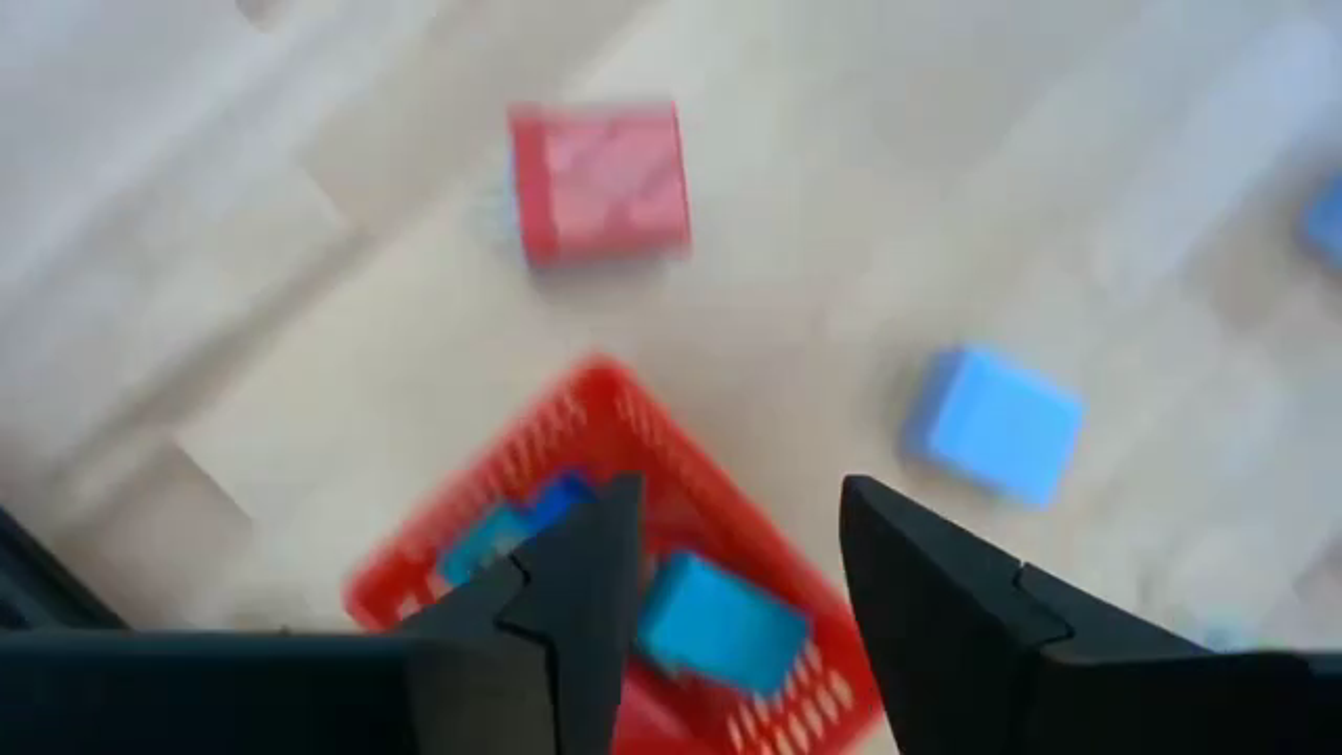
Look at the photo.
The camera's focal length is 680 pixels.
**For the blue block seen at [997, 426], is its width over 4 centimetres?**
Yes

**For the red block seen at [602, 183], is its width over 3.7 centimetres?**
Yes

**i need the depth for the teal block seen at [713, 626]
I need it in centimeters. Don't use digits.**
Twenty-four centimetres

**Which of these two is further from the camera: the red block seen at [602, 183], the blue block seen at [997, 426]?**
The blue block

